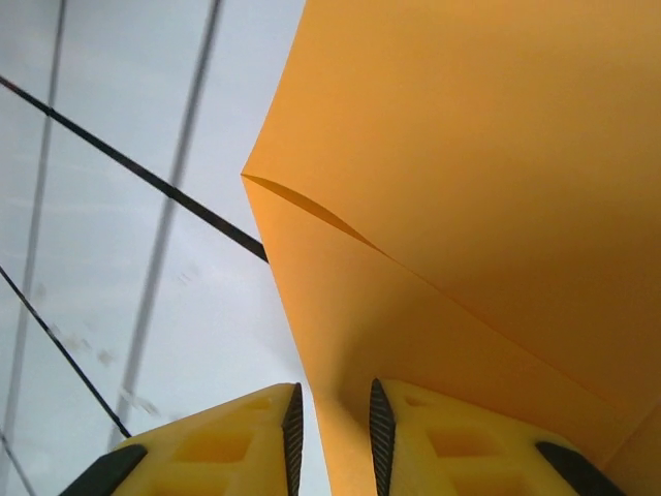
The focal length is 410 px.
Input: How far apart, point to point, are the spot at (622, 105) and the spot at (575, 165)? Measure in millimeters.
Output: Roughly 11 millimeters.
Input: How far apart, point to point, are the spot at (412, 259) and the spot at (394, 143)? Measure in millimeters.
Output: Roughly 26 millimeters.
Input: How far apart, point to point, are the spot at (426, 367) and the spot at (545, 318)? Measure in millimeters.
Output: Roughly 26 millimeters.
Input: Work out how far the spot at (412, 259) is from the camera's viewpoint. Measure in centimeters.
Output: Estimated at 8.8 centimeters.
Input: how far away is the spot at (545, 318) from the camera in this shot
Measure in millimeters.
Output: About 77 millimeters.
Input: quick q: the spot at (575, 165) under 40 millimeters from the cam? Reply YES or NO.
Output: NO
